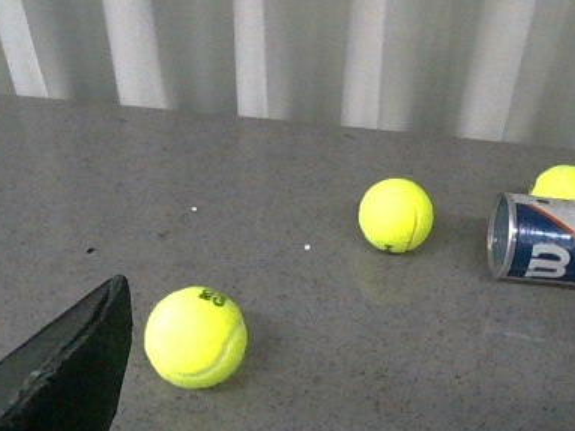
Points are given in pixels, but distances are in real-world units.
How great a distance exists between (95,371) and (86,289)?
0.428 m

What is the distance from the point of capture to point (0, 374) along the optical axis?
7.7 centimetres

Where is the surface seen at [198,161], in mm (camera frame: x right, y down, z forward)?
(-97, -60, 666)

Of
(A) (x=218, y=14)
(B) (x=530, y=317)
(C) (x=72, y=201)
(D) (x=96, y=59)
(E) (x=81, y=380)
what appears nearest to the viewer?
(E) (x=81, y=380)

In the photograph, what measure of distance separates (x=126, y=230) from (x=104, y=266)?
5.2cm

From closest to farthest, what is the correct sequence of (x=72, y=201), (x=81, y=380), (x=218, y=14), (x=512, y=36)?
(x=81, y=380) < (x=72, y=201) < (x=512, y=36) < (x=218, y=14)

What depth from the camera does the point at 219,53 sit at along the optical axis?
2.395ft

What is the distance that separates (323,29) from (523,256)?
36.3 centimetres

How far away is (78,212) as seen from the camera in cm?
57.8

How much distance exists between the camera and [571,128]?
2.368 ft

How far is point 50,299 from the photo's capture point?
0.481 metres

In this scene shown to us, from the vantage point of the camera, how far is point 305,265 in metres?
0.525

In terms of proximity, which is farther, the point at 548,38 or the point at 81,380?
the point at 548,38

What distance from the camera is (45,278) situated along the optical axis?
0.502 meters

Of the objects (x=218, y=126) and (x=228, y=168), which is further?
(x=218, y=126)

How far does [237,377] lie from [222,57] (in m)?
0.437

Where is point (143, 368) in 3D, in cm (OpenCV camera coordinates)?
(-10.0, 10.6, 42.8)

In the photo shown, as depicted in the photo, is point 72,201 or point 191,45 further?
point 191,45

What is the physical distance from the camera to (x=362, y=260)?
531 mm

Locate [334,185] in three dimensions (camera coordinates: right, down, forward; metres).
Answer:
(0.050, -0.032, 0.634)

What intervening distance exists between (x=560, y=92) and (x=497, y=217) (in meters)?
0.272

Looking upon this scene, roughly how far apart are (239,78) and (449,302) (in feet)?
1.288

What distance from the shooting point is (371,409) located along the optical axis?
0.405 m
